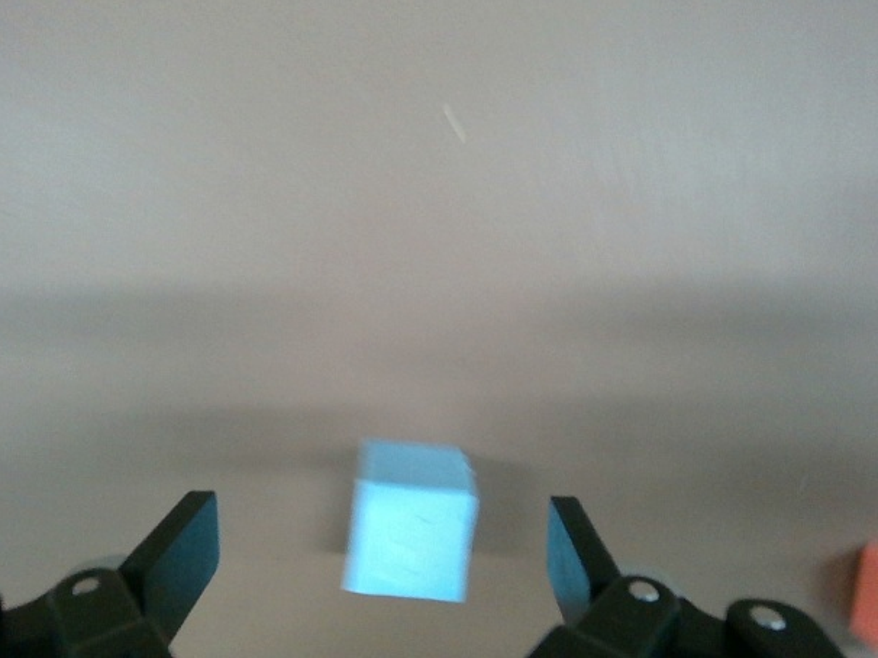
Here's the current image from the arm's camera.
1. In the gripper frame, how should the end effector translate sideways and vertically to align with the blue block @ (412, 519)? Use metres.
It's 0.007 metres right and 0.036 metres down in the gripper's frame.
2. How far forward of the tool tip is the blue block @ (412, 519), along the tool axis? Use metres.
0.084 metres or so.
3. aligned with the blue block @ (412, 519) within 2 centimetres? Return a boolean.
False
